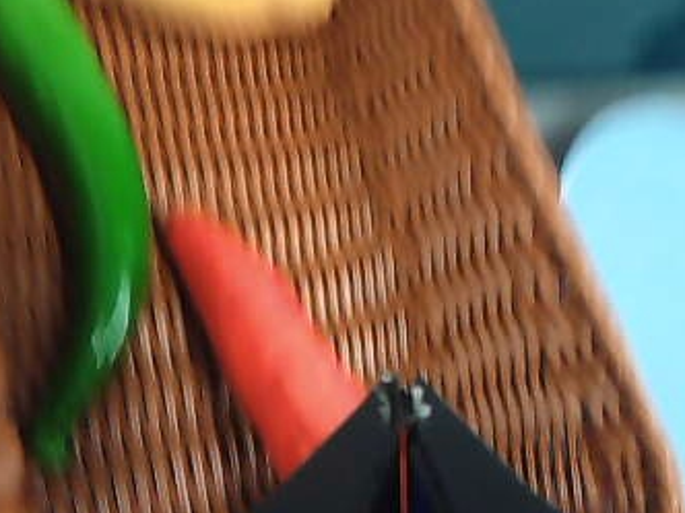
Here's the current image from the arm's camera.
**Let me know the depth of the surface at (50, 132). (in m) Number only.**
0.255

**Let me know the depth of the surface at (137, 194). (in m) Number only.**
0.262

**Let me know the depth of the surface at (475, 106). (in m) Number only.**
0.300

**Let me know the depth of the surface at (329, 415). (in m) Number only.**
0.247

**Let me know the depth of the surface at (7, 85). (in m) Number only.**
0.261

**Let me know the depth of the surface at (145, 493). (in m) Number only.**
0.255

